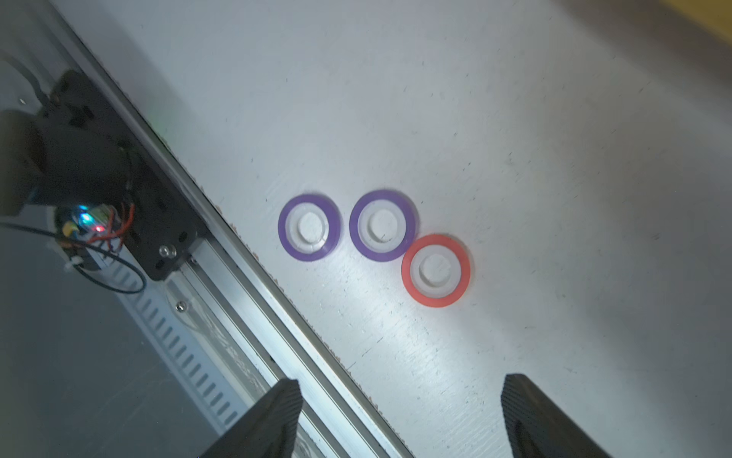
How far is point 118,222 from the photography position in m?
0.228

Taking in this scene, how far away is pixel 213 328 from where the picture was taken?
0.235 m

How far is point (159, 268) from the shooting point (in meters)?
0.236

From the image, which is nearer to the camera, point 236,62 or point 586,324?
point 586,324

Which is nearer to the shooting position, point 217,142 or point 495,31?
point 495,31

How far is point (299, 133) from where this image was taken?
0.218 meters

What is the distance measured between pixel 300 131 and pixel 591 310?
0.865 feet

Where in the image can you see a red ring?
[435, 270]

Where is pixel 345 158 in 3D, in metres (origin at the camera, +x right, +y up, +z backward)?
(-0.027, 0.061, -0.213)

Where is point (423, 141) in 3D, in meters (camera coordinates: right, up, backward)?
(0.036, 0.070, -0.203)

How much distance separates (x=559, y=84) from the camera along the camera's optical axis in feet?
0.608

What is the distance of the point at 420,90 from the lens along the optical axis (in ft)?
0.659

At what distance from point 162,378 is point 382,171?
0.911 ft

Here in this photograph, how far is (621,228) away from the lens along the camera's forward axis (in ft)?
0.607

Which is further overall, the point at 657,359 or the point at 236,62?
the point at 236,62

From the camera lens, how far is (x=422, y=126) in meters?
0.202

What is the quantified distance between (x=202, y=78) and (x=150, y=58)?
58 millimetres

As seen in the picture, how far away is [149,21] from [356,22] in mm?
199
